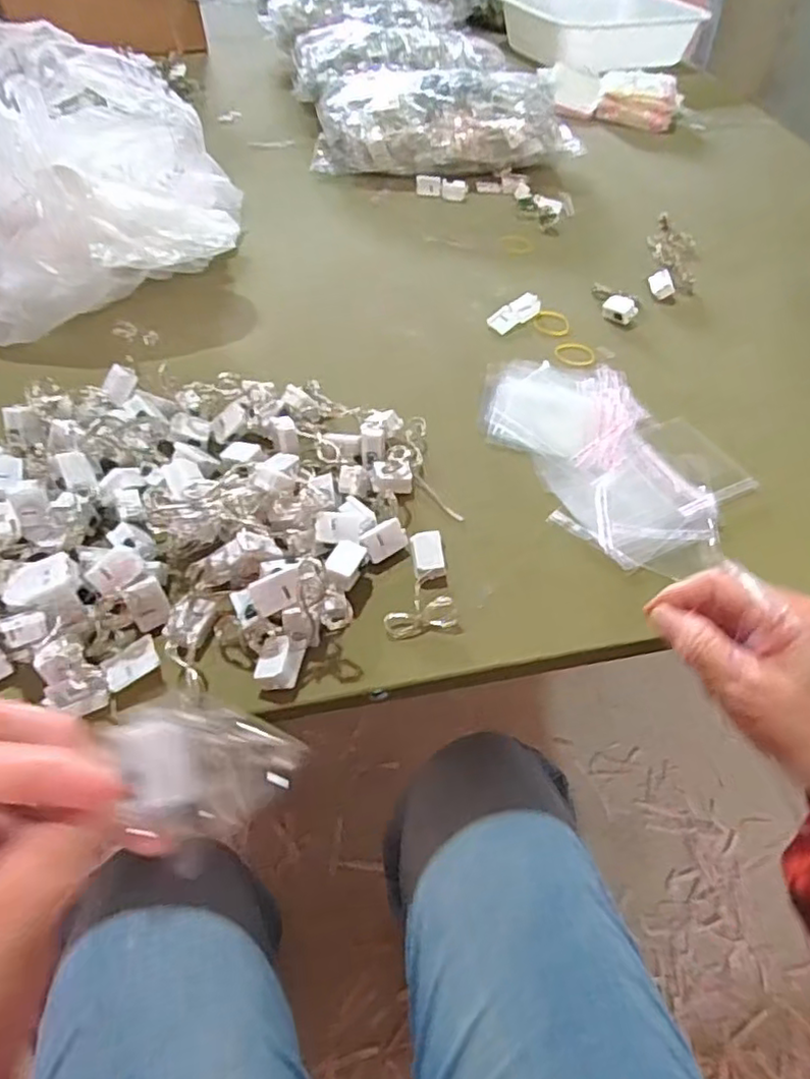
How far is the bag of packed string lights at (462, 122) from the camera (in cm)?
77.6
